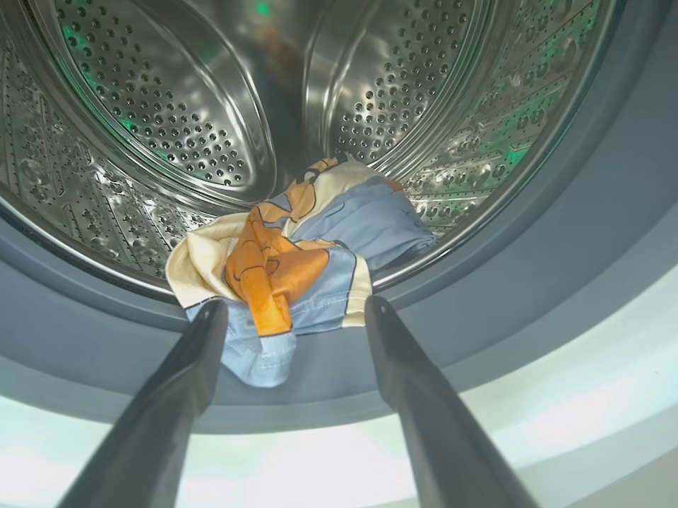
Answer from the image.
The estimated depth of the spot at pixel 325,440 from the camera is 19.4 cm.
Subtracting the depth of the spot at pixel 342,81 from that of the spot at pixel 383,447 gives -20.0 cm.
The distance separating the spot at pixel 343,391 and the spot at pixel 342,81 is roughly 35.9 cm.
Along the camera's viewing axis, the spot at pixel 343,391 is 17.2 cm out.
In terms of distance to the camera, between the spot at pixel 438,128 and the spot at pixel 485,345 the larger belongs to the spot at pixel 438,128.
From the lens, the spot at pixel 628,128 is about 13.7 cm away.
